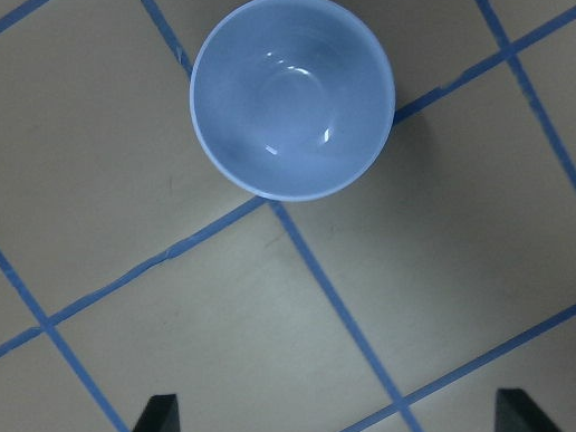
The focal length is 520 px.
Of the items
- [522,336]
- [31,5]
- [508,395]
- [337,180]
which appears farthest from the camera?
[522,336]

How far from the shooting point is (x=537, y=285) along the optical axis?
18.44 inches

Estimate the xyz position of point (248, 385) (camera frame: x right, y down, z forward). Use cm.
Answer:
(-3.7, 15.8, 48.2)

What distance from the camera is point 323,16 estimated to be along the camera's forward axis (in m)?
0.376

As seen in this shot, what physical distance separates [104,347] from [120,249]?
0.309 feet

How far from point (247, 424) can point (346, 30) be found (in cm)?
35.9

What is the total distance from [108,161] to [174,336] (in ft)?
0.551

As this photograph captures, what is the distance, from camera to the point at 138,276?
46.6 centimetres

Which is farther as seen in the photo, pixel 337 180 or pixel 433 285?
pixel 433 285

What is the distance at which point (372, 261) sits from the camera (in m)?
0.465

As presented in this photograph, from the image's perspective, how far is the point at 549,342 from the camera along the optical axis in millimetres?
476

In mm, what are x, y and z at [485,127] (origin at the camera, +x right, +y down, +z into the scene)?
(171, -76, 447)

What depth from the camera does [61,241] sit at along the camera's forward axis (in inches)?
18.16

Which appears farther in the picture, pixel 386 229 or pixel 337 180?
pixel 386 229

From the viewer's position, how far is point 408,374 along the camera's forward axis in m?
0.481

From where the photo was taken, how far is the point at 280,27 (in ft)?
1.291

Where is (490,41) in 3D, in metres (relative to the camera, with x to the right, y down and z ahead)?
(0.171, -0.147, 0.436)

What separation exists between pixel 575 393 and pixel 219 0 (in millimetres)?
480

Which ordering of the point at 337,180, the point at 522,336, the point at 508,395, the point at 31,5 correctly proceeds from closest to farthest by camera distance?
the point at 508,395 → the point at 337,180 → the point at 31,5 → the point at 522,336

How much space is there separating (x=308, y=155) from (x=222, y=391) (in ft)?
0.764

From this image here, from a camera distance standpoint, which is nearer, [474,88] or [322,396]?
[474,88]

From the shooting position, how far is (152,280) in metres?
0.467

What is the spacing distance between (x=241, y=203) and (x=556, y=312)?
30.4 cm
